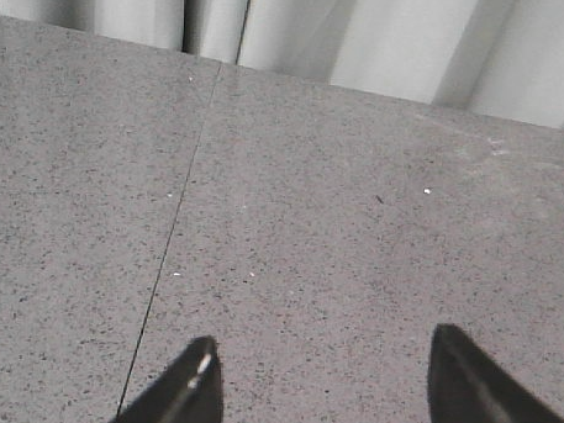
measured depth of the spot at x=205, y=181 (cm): 50.9
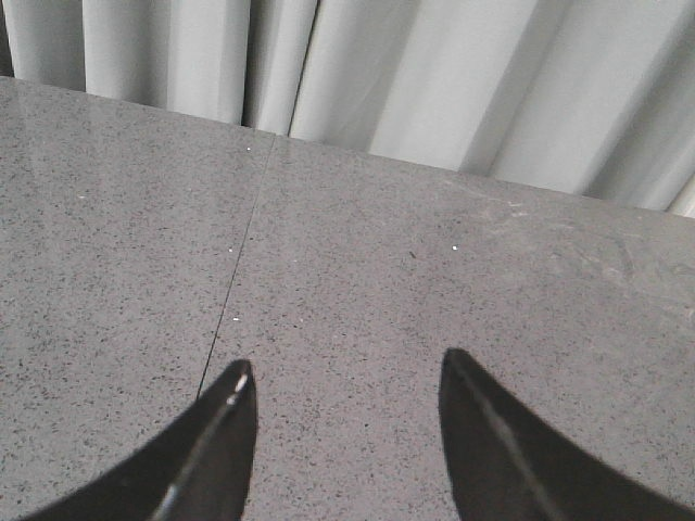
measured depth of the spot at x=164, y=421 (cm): 35.1
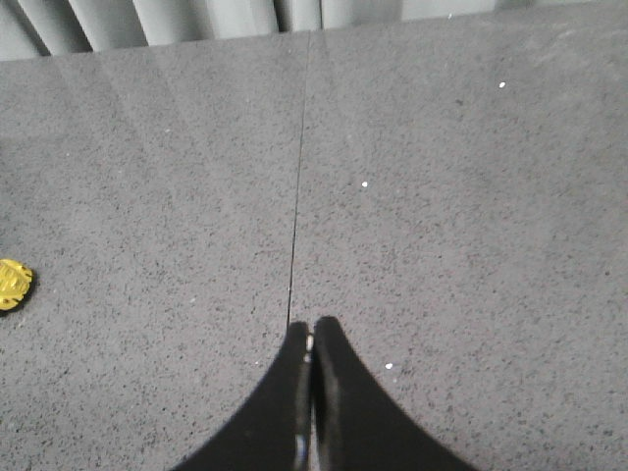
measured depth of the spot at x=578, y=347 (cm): 32.4
